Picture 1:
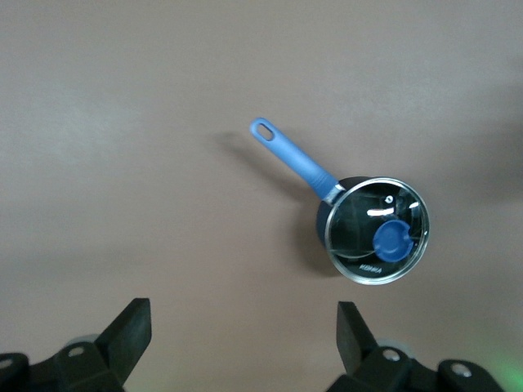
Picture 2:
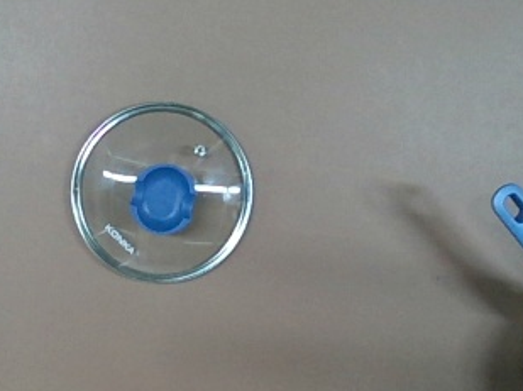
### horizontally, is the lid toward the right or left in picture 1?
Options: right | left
right

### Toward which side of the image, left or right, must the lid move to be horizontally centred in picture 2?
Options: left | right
right

